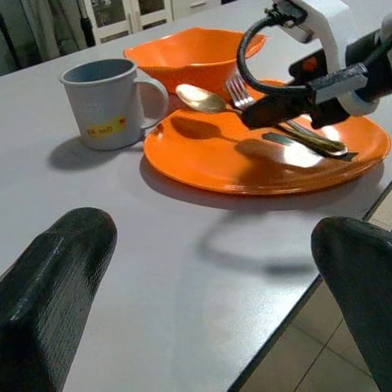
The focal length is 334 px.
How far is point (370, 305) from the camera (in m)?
0.08
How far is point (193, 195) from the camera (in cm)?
28.7
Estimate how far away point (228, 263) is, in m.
0.23
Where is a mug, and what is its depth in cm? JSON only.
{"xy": [112, 126], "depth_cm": 34.6}
